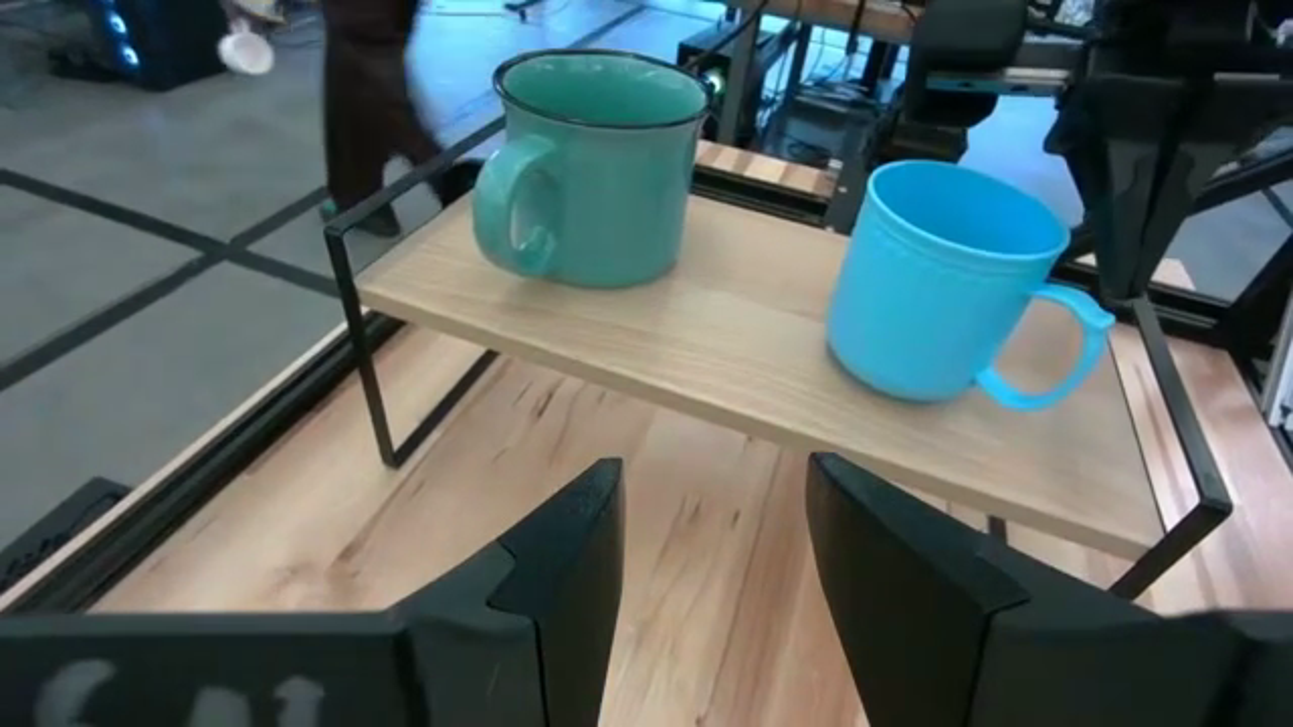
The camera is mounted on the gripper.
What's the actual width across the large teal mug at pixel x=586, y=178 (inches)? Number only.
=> 4
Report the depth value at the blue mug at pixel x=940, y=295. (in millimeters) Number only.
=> 277
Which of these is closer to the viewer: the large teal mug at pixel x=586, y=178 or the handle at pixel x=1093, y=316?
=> handle
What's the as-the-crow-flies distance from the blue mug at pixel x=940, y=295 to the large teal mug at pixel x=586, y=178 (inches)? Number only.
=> 7
